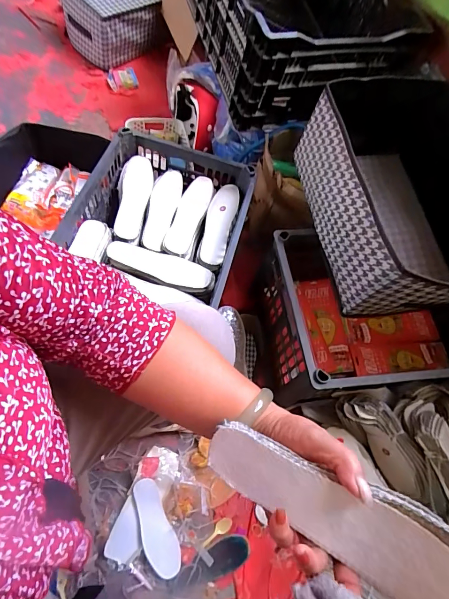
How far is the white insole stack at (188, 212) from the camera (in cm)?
83.3
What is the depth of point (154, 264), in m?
0.74
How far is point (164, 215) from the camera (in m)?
0.81
